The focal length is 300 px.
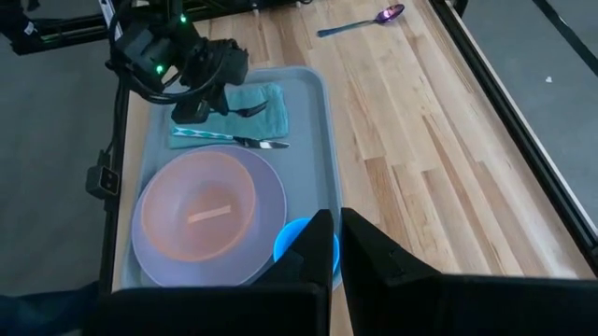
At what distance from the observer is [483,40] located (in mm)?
1869

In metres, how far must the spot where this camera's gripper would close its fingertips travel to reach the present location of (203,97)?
0.40

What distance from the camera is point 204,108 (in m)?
0.45

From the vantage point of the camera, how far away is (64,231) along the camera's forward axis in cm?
144.6

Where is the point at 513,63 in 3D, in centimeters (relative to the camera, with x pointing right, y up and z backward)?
(122.9, 63.3, -176.5)

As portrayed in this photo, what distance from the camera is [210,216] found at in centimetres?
50.3

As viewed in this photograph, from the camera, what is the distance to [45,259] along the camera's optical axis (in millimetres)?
1392

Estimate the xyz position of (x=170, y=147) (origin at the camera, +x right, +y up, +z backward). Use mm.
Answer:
(-261, 43, -576)

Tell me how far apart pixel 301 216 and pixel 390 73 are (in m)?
0.36

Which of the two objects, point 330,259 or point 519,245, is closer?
point 330,259

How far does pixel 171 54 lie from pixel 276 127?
235 mm

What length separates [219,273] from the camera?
44.6 centimetres

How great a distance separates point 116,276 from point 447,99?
2.195 ft

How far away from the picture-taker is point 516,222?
475 millimetres

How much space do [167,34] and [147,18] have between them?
0.03 metres

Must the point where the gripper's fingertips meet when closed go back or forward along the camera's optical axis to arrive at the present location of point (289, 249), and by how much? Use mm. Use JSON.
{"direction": "back", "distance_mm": 38}

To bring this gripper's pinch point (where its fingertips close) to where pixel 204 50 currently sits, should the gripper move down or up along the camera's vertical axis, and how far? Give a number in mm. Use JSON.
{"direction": "up", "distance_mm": 192}

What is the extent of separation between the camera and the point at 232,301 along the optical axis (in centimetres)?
3.3

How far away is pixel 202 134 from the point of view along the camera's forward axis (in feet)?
1.90

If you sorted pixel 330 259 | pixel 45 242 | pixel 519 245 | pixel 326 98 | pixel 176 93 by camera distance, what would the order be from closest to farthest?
pixel 330 259 → pixel 176 93 → pixel 519 245 → pixel 326 98 → pixel 45 242

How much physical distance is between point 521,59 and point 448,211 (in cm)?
181.1

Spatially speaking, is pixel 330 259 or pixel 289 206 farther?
pixel 289 206

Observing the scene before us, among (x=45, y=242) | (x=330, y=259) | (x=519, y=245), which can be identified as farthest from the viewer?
(x=45, y=242)

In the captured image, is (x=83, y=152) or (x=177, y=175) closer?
(x=177, y=175)

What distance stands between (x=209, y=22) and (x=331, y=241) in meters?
0.82

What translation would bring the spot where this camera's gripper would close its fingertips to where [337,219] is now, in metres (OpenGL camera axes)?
(-0.001, 0.003, 0.018)

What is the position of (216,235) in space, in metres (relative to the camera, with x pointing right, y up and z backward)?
(-0.146, -0.107, -0.486)
